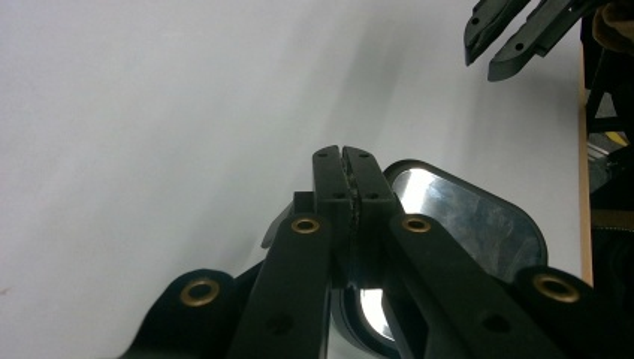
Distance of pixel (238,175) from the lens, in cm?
20.4 centimetres
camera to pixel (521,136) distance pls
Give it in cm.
27.4 centimetres
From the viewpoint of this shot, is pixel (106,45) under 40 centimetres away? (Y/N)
Y
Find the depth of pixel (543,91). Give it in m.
0.304 metres
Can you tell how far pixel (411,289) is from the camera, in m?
0.064 metres
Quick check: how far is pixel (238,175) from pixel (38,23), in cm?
17.4 centimetres
